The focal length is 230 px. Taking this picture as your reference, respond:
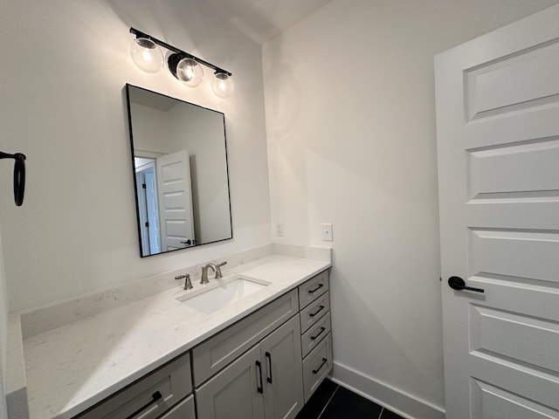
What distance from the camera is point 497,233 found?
1.05 meters

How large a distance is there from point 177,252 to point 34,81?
99 cm

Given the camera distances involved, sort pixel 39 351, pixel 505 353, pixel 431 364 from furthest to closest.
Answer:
pixel 431 364 → pixel 505 353 → pixel 39 351

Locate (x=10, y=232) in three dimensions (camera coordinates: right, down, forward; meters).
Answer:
(-1.04, 0.09, 0.91)

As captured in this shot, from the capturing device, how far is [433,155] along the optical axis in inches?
51.3

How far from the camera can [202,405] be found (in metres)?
0.91

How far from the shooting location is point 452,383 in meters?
1.21

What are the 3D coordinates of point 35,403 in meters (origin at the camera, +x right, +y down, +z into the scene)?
(-0.64, 0.51, 0.62)

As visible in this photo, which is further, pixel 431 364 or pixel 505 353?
pixel 431 364

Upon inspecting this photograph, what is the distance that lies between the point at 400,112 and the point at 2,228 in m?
1.96

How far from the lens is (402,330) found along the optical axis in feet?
4.84

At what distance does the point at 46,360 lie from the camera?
788mm

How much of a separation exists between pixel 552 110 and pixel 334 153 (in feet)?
3.30

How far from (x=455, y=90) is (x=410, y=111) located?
268mm

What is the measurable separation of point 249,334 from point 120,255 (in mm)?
755

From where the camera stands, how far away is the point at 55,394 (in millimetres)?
642

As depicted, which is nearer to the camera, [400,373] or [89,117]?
[89,117]

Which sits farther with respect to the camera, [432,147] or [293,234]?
[293,234]

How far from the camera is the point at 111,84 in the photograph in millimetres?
1167

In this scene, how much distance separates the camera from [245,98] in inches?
72.9

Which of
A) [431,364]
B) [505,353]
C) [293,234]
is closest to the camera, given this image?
[505,353]

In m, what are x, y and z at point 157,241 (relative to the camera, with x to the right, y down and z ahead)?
(-0.68, 0.18, 1.31)

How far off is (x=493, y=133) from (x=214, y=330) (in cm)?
145
